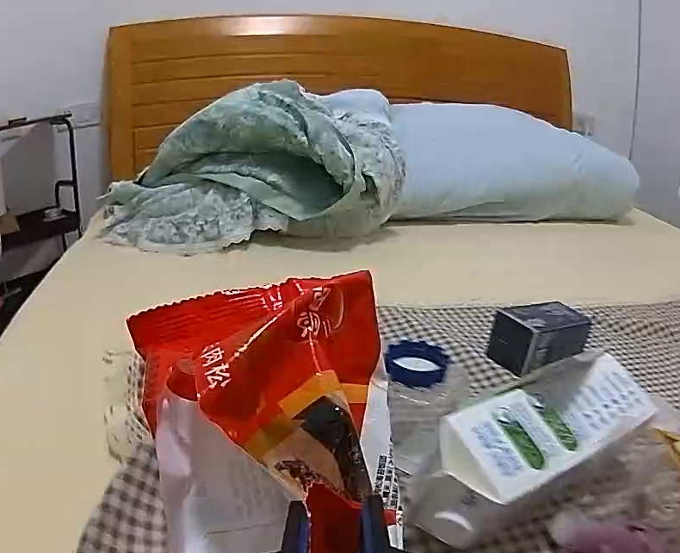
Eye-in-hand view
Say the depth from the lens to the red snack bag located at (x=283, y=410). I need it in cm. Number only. 12
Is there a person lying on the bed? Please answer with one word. No
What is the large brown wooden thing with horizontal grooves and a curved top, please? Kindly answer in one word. Headboard
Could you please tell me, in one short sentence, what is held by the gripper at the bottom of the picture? It is a red food packet.
